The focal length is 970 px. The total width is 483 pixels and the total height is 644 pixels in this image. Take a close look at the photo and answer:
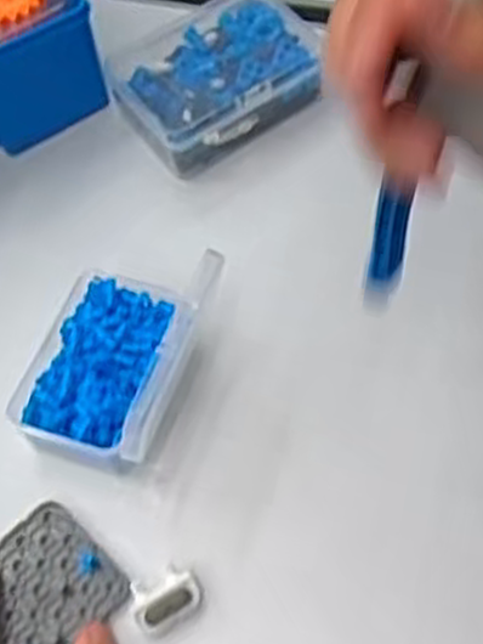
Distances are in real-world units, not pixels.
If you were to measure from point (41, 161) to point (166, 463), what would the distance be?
6.71 inches

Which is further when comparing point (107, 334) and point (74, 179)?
point (74, 179)

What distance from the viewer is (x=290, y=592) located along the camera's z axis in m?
0.372

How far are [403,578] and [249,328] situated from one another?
12.3 cm

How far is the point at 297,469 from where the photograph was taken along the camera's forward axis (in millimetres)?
392

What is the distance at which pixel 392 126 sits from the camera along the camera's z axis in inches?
11.30

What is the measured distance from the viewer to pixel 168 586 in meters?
0.372

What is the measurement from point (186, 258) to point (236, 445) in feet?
0.328

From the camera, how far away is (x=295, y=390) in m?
0.406

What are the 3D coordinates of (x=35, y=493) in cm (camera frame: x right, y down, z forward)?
(-8.0, 6.7, 40.1)

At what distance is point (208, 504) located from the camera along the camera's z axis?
38.9 cm

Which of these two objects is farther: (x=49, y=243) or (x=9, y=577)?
(x=49, y=243)

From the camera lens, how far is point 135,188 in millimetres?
471

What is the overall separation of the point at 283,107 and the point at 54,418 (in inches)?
7.25

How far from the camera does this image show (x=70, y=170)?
0.479 metres

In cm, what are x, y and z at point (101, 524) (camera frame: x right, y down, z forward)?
(-5.3, 7.7, 39.2)

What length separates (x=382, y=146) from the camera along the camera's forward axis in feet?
0.954

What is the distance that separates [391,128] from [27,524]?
0.212 meters

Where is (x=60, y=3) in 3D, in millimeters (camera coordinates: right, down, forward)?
(-83, -146, 444)

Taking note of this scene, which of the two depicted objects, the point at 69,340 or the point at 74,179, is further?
the point at 74,179

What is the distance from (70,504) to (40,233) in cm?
13.7
